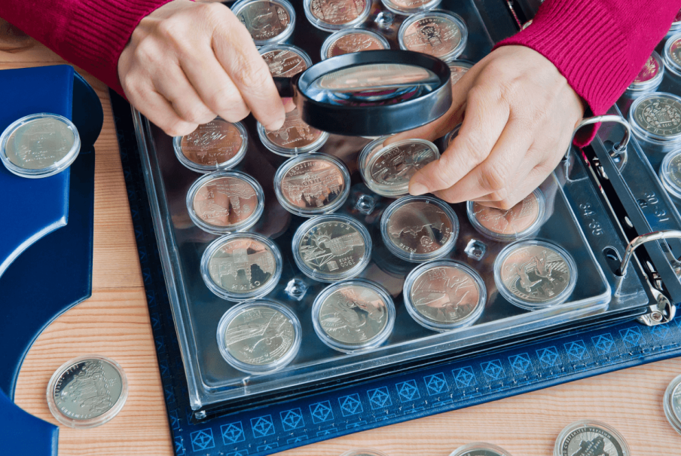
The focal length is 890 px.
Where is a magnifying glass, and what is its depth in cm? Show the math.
Position in the image: (371, 93)
Endpoints: (282, 96), (450, 88)
Size in pixels = √((450 - 282)² + (96 - 88)²) = 168 px
Physical size ≈ 7.3 cm
Distance = focal length · physical size / size in pixels = 890 · 7.3 / 168 = 38.7 cm
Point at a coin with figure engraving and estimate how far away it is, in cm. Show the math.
Position in the image: (258, 336)
Endpoints: (218, 338), (300, 335)
Size in pixels = √((300 - 218)² + (338 - 335)²) = 82 px
Physical size ≈ 4.0 cm
Distance = focal length · physical size / size in pixels = 890 · 4.0 / 82 = 43.4 cm
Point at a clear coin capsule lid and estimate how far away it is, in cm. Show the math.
Position in the image: (353, 315)
Endpoints: (312, 319), (394, 311)
Size in pixels = √((394 - 312)² + (319 - 311)²) = 82 px
Physical size ≈ 4.0 cm
Distance = focal length · physical size / size in pixels = 890 · 4.0 / 82 = 43.4 cm
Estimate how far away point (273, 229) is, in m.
0.454
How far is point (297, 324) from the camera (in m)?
0.431
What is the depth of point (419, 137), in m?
0.469
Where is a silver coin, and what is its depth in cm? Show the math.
Position in the image: (87, 390)
Endpoints: (54, 404), (120, 374)
Size in pixels = √((120 - 54)² + (404 - 374)²) = 72 px
Physical size ≈ 3.5 cm
Distance = focal length · physical size / size in pixels = 890 · 3.5 / 72 = 43.3 cm
